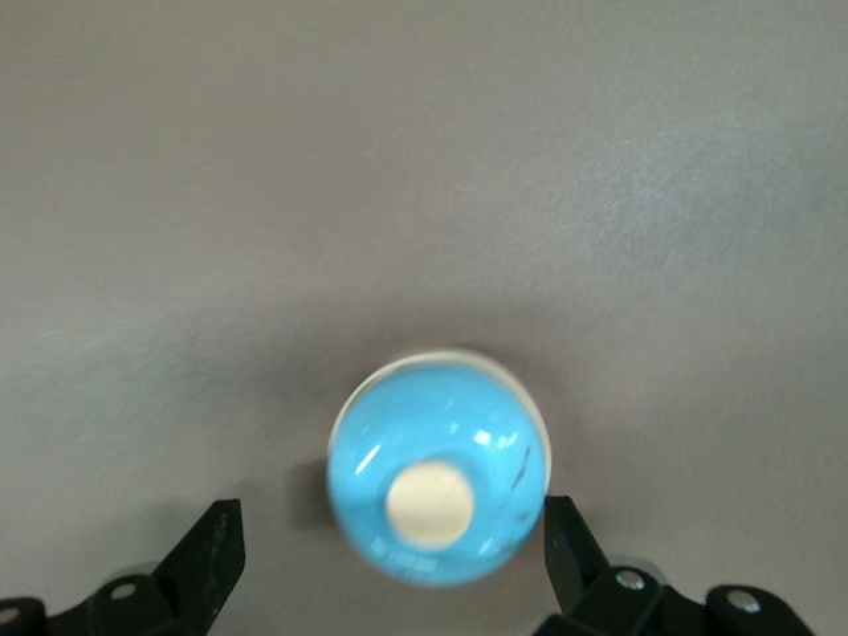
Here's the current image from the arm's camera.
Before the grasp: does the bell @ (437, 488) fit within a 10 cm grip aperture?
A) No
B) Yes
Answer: B) Yes
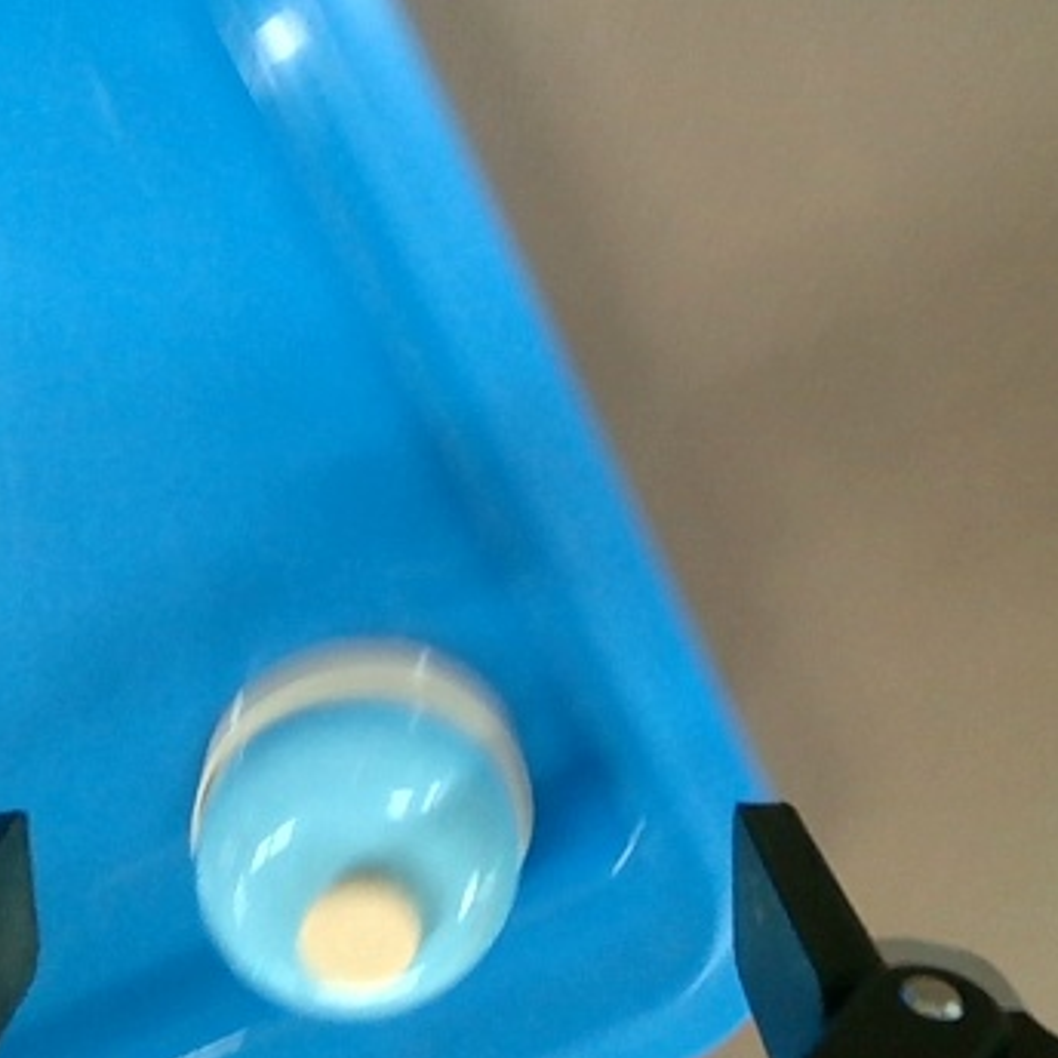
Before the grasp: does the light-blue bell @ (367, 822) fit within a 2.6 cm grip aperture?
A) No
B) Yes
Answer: A) No
